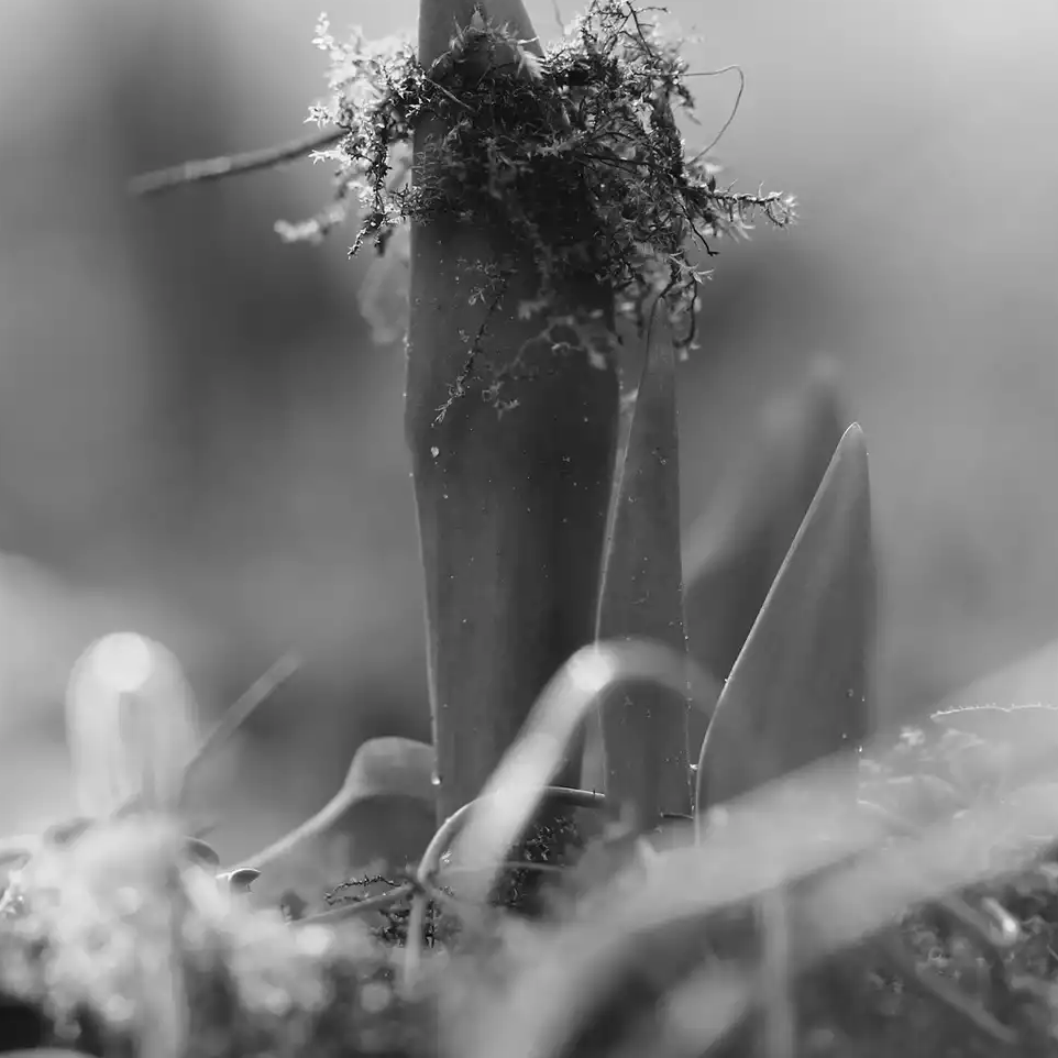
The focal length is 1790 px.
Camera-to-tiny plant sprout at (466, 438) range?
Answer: ~0.11 meters
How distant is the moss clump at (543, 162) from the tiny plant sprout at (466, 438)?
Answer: ~0.02 meters
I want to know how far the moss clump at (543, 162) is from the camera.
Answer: ~0.11 meters
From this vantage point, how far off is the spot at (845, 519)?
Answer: ~0.10 meters
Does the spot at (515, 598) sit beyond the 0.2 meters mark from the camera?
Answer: nope
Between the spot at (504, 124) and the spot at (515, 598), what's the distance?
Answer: ~0.03 meters
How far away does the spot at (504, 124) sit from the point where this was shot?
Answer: ~0.11 meters
